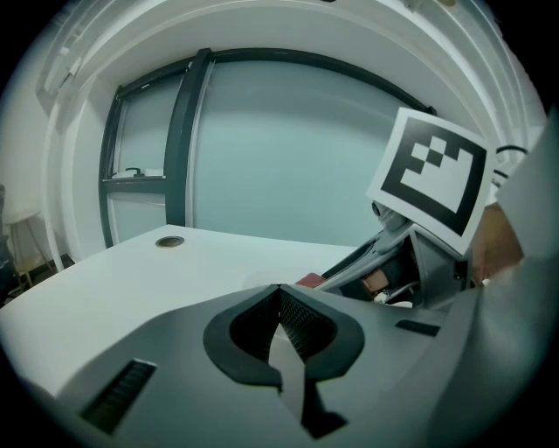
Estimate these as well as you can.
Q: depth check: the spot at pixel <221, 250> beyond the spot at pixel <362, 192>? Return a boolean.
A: False
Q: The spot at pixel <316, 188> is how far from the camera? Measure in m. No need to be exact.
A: 0.70 meters.
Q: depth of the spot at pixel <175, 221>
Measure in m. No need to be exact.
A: 0.64 meters.
